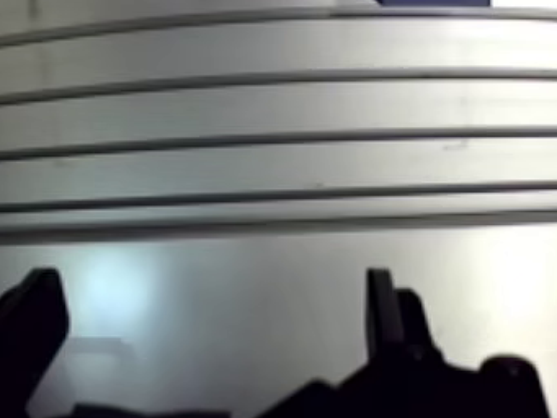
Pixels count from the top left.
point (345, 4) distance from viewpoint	45.5 cm.
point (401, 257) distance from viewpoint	53.3 cm.
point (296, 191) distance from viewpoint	52.5 cm.
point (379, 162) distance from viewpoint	50.9 cm.
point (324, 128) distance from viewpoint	49.7 cm.
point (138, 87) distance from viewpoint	49.1 cm.
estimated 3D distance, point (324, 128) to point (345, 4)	10.1 cm.
